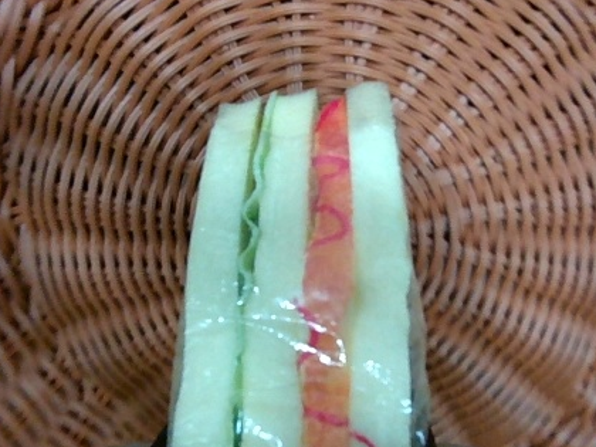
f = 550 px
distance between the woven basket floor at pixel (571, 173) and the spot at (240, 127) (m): 0.10
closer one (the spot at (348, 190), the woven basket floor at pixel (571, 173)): spot at (348, 190)
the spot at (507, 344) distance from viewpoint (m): 0.19
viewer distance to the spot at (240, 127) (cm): 15
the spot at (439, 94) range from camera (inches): 7
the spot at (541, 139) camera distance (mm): 170
